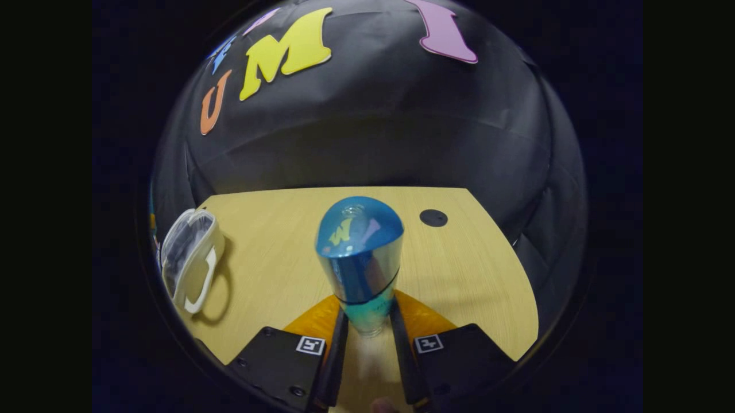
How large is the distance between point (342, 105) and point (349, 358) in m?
0.588

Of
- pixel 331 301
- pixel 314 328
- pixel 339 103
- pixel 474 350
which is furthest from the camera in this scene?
pixel 339 103

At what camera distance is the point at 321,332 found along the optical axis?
0.282 ft

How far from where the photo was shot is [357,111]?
0.422 meters

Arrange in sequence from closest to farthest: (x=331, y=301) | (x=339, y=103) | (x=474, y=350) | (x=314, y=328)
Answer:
1. (x=474, y=350)
2. (x=314, y=328)
3. (x=331, y=301)
4. (x=339, y=103)

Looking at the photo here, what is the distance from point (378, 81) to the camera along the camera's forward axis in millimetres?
352

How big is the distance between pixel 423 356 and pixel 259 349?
0.075 m

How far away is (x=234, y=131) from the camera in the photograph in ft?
1.453

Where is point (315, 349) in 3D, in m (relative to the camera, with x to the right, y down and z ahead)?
(-0.023, 0.065, 0.066)

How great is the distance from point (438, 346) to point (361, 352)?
0.459 ft

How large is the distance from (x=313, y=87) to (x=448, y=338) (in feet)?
1.976

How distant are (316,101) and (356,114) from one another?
12.4 centimetres

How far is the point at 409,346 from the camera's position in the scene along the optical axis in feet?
0.239

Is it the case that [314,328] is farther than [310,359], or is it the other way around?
[314,328]

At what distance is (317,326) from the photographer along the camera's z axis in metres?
0.091

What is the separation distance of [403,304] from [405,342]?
0.041 metres

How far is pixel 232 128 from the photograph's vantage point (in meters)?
0.433

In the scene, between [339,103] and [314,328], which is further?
[339,103]

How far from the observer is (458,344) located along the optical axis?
0.063m

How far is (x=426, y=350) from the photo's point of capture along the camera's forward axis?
0.206ft

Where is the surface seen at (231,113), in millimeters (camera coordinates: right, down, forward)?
(-441, -416, 394)

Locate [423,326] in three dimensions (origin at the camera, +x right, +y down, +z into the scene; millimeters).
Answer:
(33, 66, 89)
